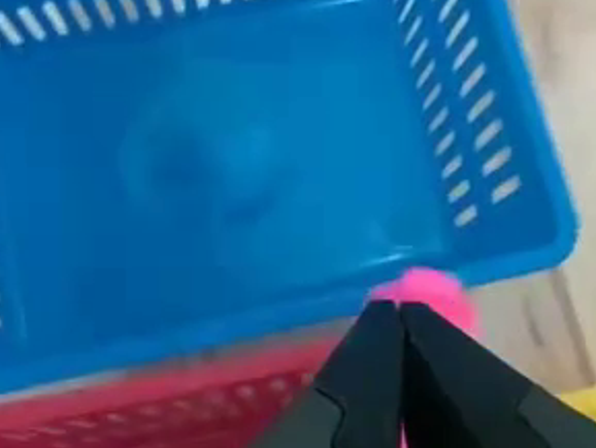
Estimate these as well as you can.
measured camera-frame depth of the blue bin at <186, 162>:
19.7 cm
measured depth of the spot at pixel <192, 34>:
20.3 cm
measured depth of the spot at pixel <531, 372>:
18.3 cm
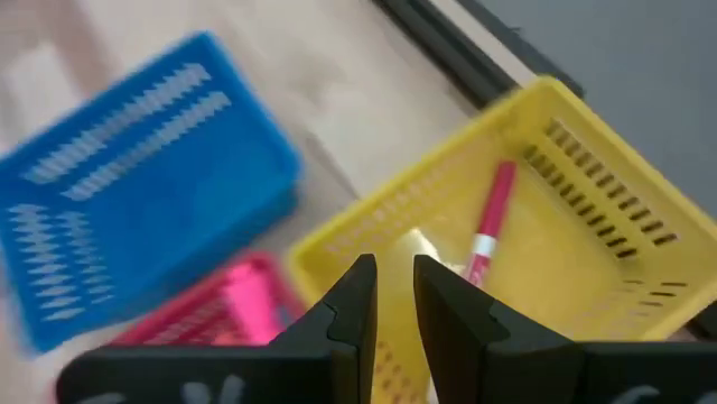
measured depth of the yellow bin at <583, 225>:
19.6 cm
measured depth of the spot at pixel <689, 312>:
13.6 cm
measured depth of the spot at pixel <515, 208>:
20.7 cm
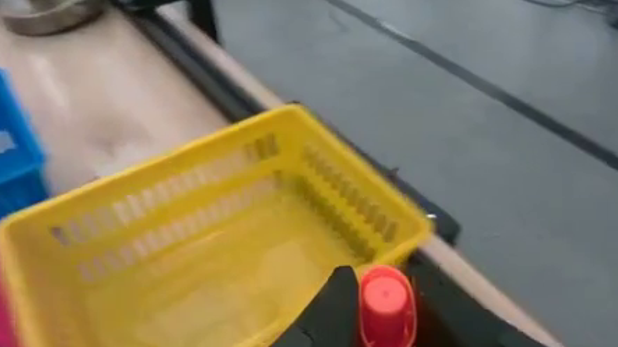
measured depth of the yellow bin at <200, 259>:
24.5 cm
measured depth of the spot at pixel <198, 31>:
42.9 cm
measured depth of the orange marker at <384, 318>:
8.9 cm
